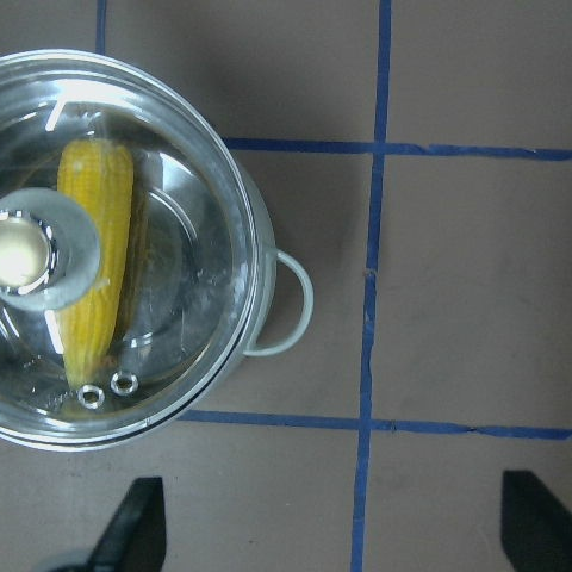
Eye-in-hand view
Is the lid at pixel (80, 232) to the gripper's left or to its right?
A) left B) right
A) left
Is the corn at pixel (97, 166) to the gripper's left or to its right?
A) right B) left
B) left
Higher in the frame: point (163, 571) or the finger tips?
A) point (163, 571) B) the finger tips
B) the finger tips
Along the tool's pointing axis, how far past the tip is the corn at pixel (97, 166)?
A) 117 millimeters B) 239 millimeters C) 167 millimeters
B) 239 millimeters
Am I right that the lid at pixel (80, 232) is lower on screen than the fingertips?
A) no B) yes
A) no
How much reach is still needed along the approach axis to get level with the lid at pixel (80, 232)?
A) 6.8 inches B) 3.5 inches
A) 6.8 inches
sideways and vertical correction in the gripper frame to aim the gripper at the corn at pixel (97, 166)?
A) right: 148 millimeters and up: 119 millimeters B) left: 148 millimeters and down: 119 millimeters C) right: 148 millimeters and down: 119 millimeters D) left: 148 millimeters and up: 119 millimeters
D) left: 148 millimeters and up: 119 millimeters
